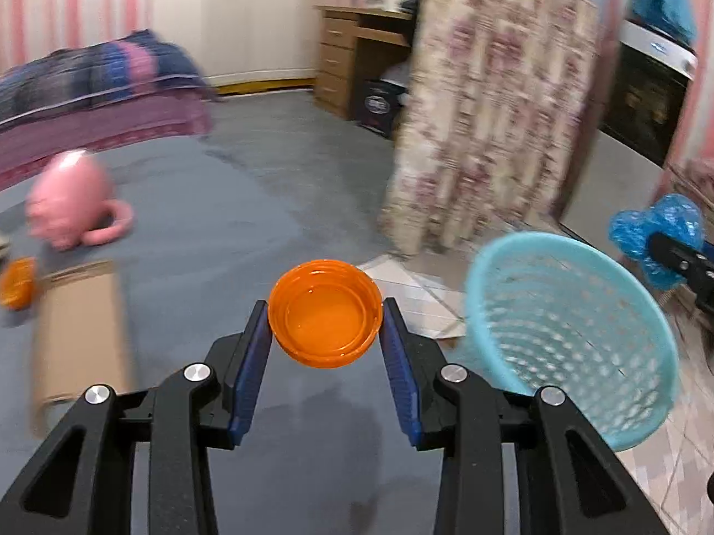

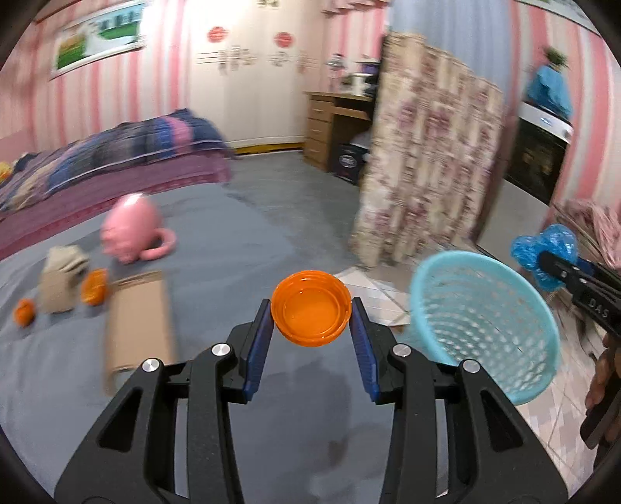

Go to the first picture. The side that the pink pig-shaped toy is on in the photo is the left.
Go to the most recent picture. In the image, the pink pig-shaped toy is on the left.
